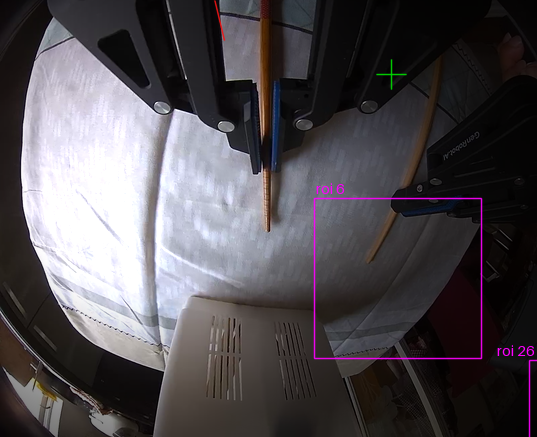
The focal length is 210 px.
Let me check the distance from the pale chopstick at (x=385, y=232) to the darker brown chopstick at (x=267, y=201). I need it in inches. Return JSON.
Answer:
{"estimate_in": 4.2}
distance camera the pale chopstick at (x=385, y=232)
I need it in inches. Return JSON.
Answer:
{"estimate_in": 6.3}
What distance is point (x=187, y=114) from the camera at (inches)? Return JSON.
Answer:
{"estimate_in": 4.3}
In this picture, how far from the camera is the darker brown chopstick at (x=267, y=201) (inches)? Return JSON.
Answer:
{"estimate_in": 5.3}
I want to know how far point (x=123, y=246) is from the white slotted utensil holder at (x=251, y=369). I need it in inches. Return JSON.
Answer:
{"estimate_in": 5.5}
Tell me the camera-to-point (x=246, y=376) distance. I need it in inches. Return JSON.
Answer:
{"estimate_in": 4.3}
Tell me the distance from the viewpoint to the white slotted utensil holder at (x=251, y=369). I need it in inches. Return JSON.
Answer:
{"estimate_in": 4.5}
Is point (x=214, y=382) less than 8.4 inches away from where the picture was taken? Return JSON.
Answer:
{"estimate": true}
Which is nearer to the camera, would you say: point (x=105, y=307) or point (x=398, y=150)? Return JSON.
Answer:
{"estimate": "point (x=398, y=150)"}
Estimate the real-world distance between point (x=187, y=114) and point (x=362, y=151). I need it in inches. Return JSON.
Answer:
{"estimate_in": 4.7}
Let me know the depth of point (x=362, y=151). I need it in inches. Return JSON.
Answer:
{"estimate_in": 5.2}
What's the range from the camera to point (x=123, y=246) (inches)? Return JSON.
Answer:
{"estimate_in": 5.6}
